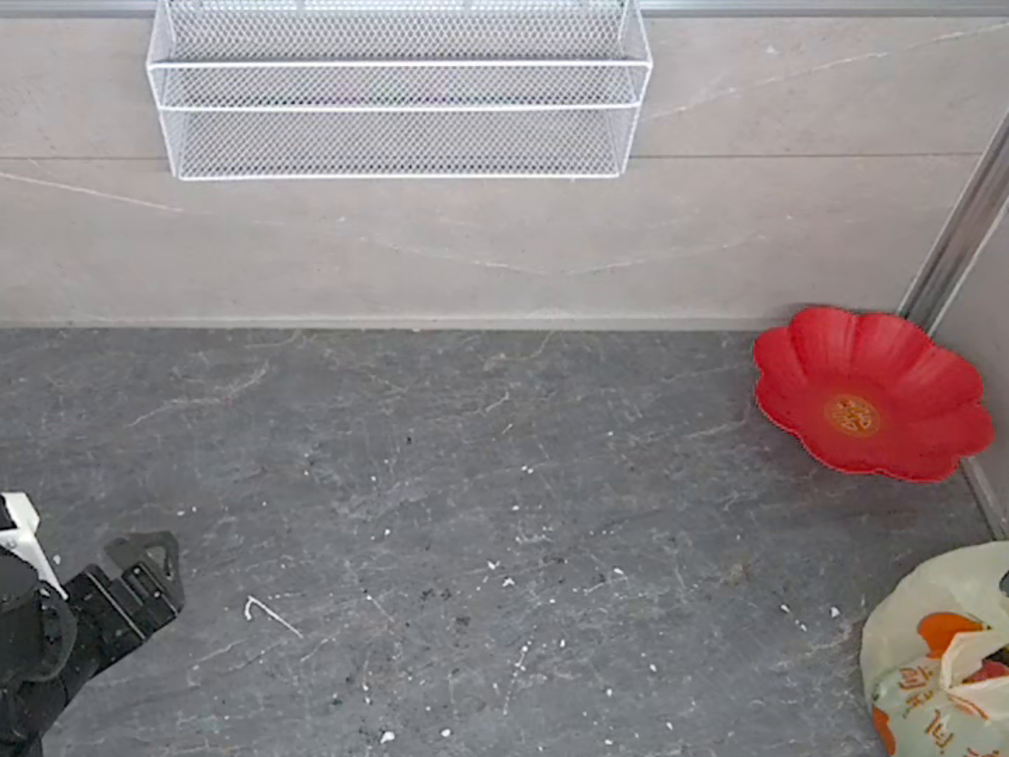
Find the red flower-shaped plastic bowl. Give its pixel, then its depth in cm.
(863, 392), 116.8 cm
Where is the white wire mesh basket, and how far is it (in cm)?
(460, 97), 95.7 cm
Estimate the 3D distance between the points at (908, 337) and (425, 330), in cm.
55.4
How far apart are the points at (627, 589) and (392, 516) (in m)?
0.247
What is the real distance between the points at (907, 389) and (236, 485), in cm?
76.4
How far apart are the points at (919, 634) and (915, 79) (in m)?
0.549
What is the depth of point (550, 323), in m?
1.261
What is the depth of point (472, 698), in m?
0.936
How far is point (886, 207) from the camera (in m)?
1.142
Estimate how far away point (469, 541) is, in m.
1.043
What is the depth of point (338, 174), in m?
1.096
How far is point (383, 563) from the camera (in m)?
1.029
